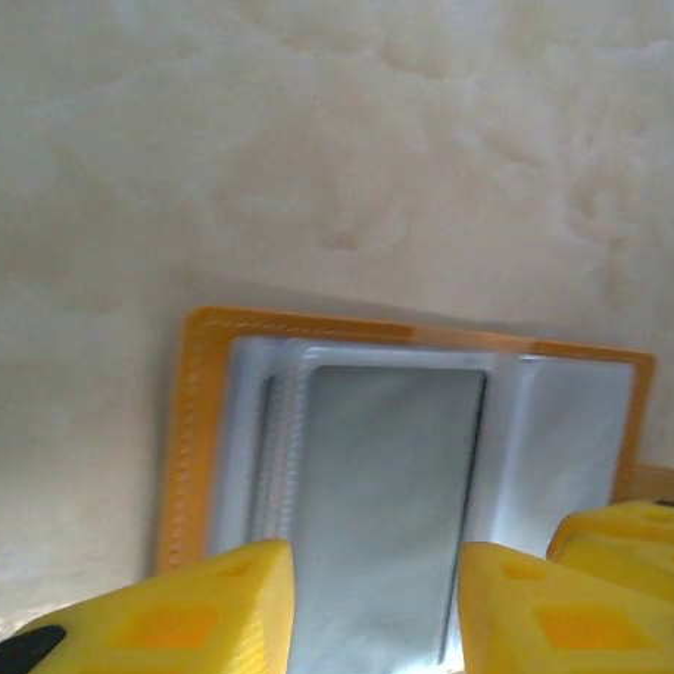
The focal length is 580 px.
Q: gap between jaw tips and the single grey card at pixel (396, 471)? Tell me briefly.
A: 1.9in away.
